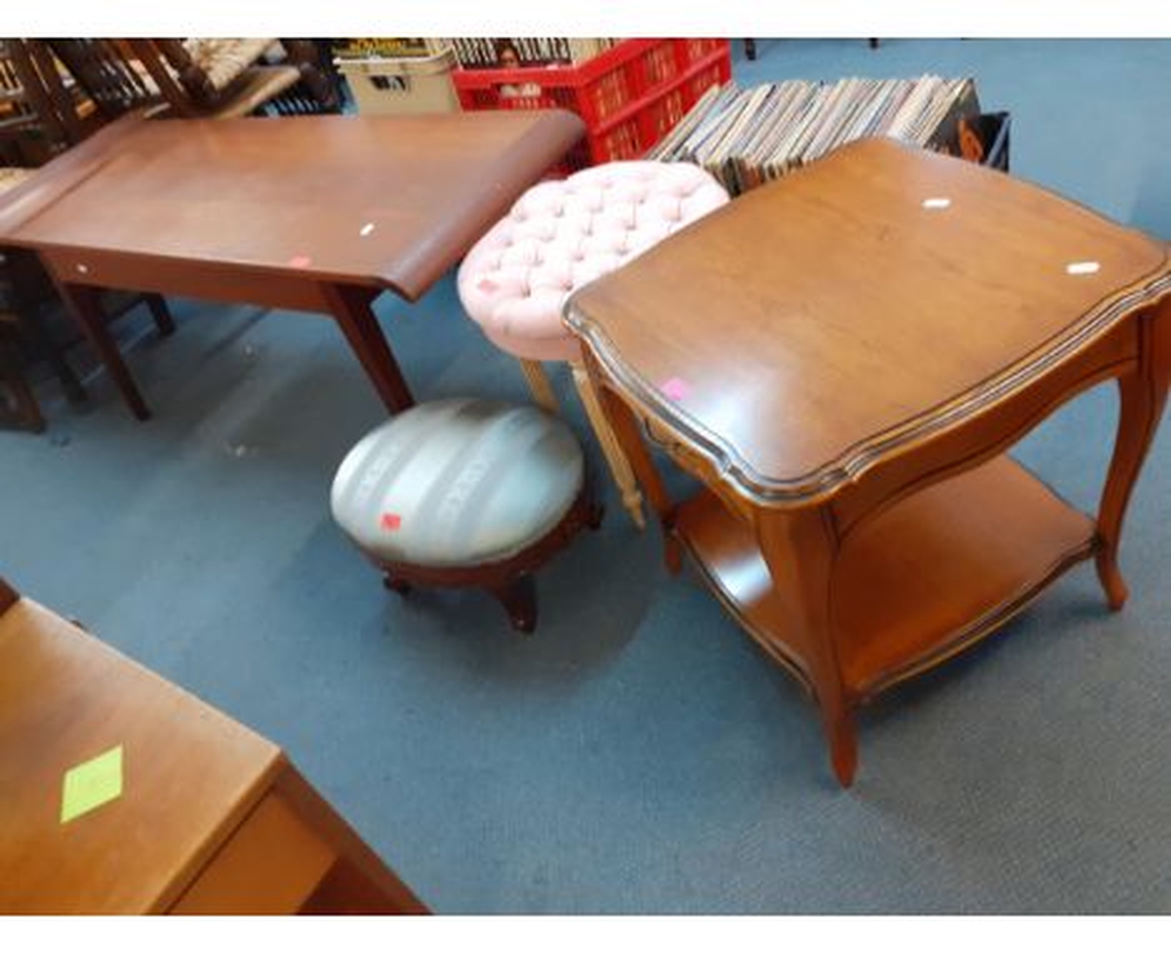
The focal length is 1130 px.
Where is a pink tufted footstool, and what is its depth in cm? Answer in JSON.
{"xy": [571, 261], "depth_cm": 136.8}
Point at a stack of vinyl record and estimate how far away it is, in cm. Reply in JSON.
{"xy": [809, 123], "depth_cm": 163.8}
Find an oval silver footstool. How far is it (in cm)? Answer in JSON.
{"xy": [466, 499], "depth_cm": 138.8}
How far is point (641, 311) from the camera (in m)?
1.099
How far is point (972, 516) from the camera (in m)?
1.291
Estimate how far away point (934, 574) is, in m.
1.248
